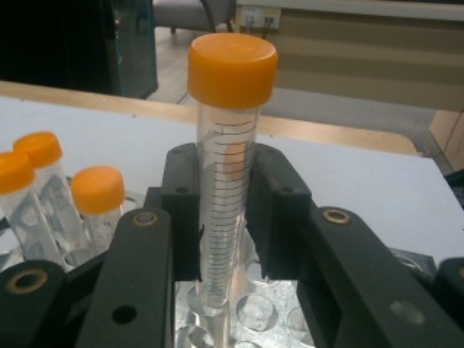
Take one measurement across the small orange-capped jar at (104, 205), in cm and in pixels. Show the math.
True size ≈ 1.7 cm
Endpoints: (83, 215), (123, 197)
Apparent size = √((123 − 83)² + (215 − 197)²) = 44 px
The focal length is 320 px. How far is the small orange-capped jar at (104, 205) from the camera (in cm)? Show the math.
Depth = focal length × true size ÷ apparent size = 320 × 1.7 ÷ 44 = 12.4 cm
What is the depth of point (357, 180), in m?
0.35
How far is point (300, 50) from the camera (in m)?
1.41
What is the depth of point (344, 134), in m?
0.48
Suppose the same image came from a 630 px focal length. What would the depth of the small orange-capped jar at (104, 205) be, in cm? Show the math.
Depth = focal length × true size ÷ apparent size = 630 × 1.7 ÷ 44 = 24.3 cm
